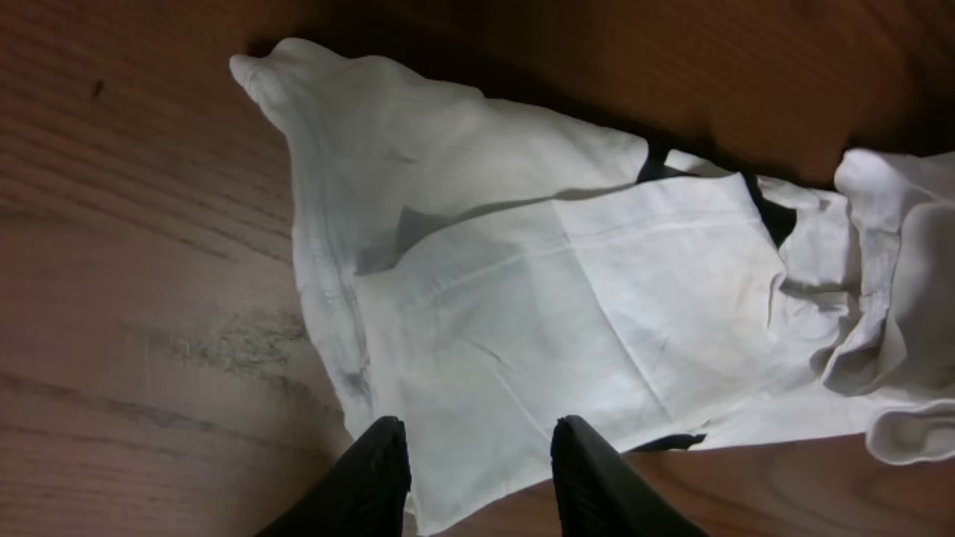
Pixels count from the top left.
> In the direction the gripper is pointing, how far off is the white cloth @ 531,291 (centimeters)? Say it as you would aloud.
ten centimetres
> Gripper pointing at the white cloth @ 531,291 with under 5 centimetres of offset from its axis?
yes
